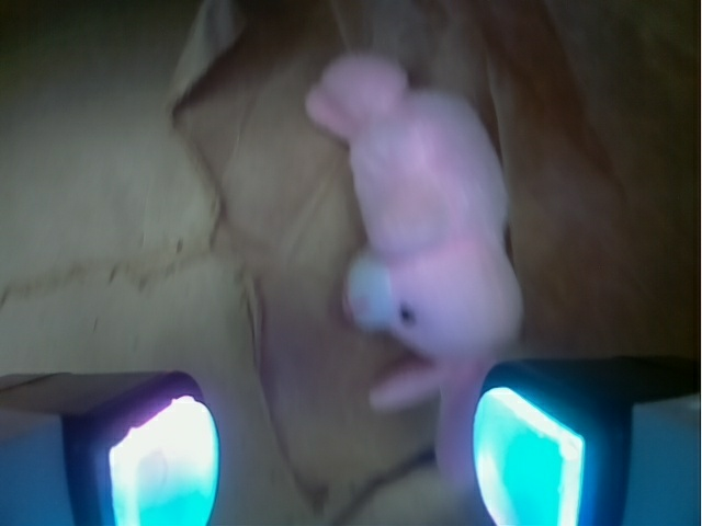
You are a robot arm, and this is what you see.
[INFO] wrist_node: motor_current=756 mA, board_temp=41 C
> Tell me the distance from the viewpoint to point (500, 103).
9.3 cm
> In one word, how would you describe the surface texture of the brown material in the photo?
Creased
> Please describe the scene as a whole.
A pale pink plush bunny lies on creased brown material in a dimly lit setting. A paler surface is visible on the left. The gripper's fingers, lit in bright cyan, appear in the lower corners.
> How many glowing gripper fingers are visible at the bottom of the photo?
There are two glowing gripper fingers.
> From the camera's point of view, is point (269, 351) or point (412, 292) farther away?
point (269, 351)
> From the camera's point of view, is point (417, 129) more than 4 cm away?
yes
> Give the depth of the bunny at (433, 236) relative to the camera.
7.8 cm
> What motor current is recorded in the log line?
756 mA
